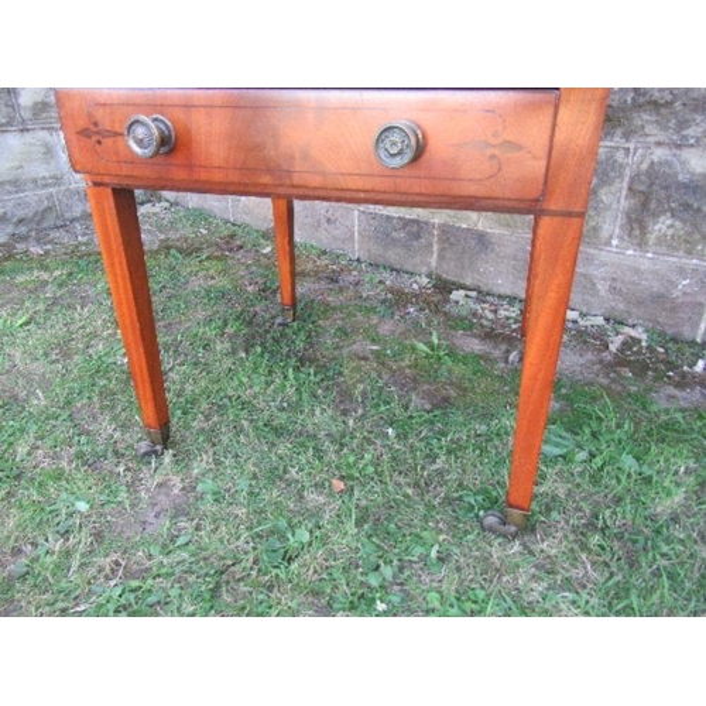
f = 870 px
Input: Checking: how far is the drawer front from my camera right now in feet? A rough figure will do.
Output: 3 ft
Input: How far is the leg foot @ x=504, y=521 away from the rear table leg @ x=285, y=256 in feet? A rough figure will do.
Output: 2 ft
Input: How far does the camera sit from the front table leg @ x=540, y=357 in feet? A rough figure will do.
Output: 3 ft
